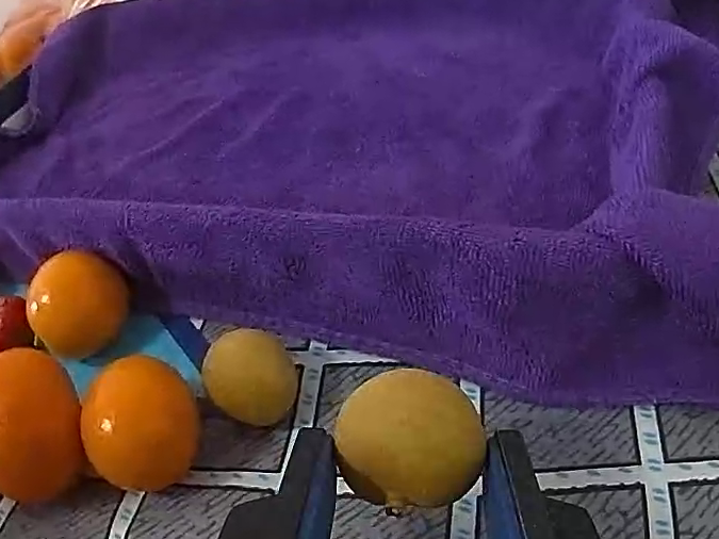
Query: Sharing only one half of the picture, right or left, which half would mostly show the small red fruit located at 2,323?
Result: left
Query: If the arms must not cross, with one working from the image's left and the other from its right, which object goes to the right arm, the small red fruit located at 2,323 or the yellow lemon-like fruit located at 410,439?
Result: the yellow lemon-like fruit
Query: If the two objects were actually the same size, which would look smaller in the image, the yellow lemon-like fruit located at 410,439 or the small red fruit located at 2,323?
Result: the small red fruit
Query: Towing the yellow lemon-like fruit located at 410,439 and the small red fruit located at 2,323 away from the lens together, is the yellow lemon-like fruit located at 410,439 the trailing one?
Result: yes
